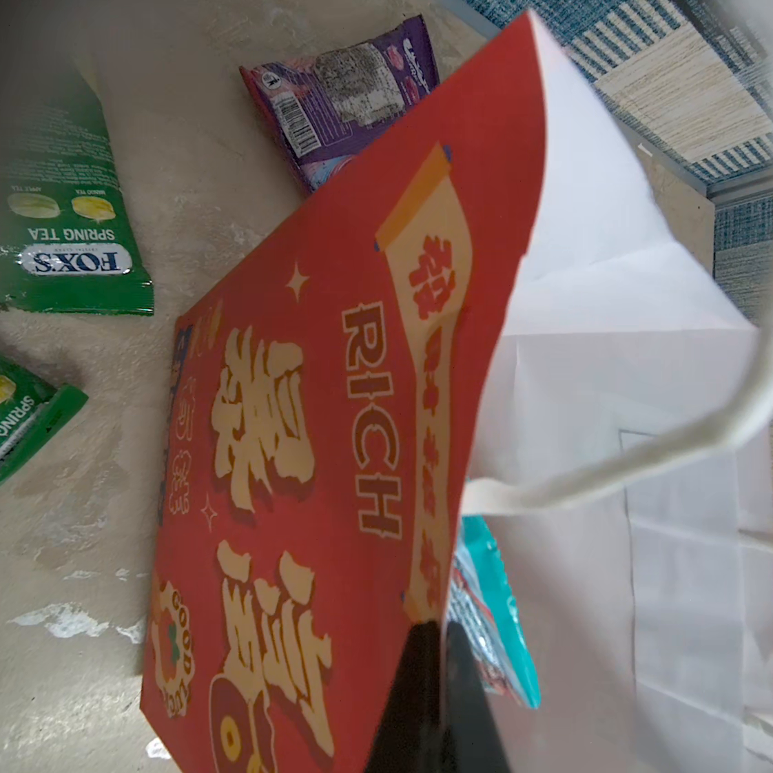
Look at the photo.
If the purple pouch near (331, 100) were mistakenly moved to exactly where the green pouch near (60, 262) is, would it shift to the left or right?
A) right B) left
B
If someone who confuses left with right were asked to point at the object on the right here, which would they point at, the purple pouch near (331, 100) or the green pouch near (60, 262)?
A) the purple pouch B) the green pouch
B
